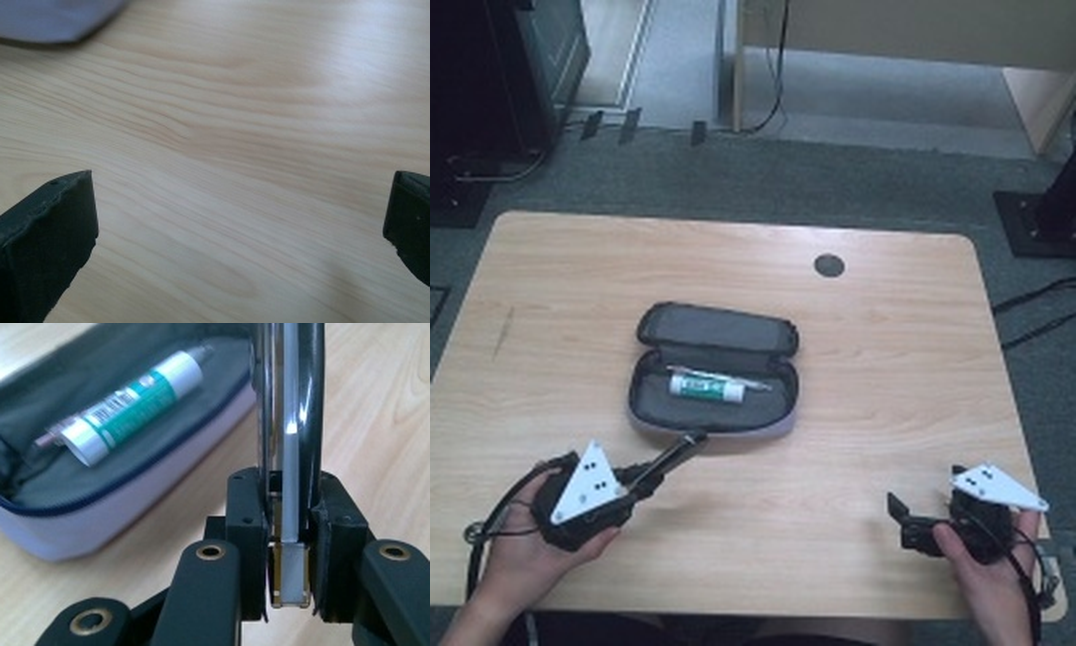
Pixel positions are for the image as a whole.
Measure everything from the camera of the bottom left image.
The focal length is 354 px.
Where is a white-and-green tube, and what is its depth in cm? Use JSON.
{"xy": [132, 403], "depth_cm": 21.3}
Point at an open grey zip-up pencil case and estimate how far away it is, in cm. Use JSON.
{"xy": [88, 518], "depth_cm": 15.1}
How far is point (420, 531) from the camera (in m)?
0.169
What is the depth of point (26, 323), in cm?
37.8
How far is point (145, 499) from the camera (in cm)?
17.2
